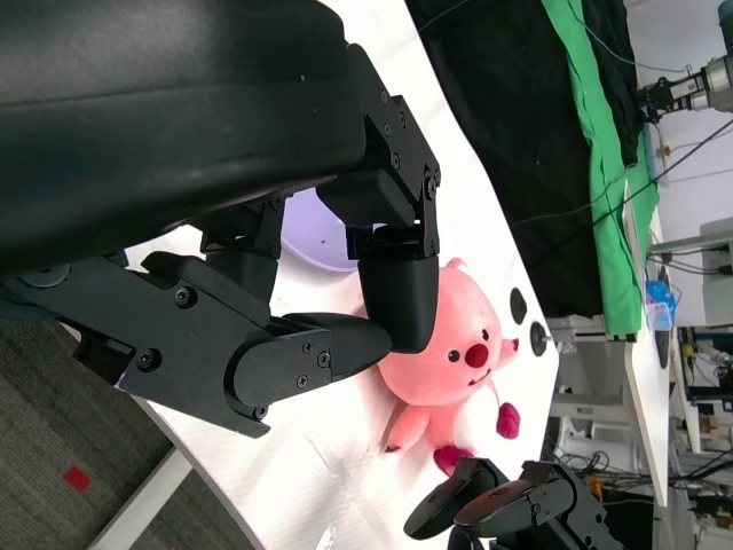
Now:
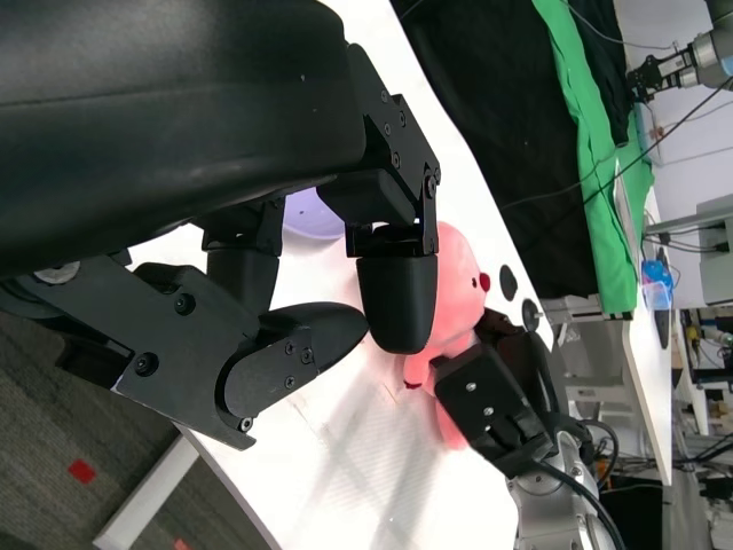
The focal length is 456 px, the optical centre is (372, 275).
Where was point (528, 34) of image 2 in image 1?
[545, 54]
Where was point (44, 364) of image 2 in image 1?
[43, 368]
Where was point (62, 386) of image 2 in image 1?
[60, 391]
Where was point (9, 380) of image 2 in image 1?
[7, 385]
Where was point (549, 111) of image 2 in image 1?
[562, 132]
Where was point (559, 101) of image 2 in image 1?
[574, 123]
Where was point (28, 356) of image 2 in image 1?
[27, 360]
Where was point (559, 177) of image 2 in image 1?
[569, 197]
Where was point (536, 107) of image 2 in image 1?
[550, 126]
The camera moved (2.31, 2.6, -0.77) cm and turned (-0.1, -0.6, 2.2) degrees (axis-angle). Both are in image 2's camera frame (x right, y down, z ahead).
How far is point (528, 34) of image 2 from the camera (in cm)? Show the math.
Same point in image 1: (545, 54)
Lens distortion: small
With the camera's turn undone = (545, 54) rotated by (0.1, 0.6, -2.2) degrees = (542, 46)
Shift in x = 542 - 528 = 14 px
Pixels from centre = 542 - 372 = 170 px
Depth = (focal length * move right - pixels from centre * move ahead) / shift = (456 * 2.31 - 170 * (-0.77)) / 14 = (1053.36 - (-130.9)) / 14 = 1184.26 / 14 = 84.6 cm
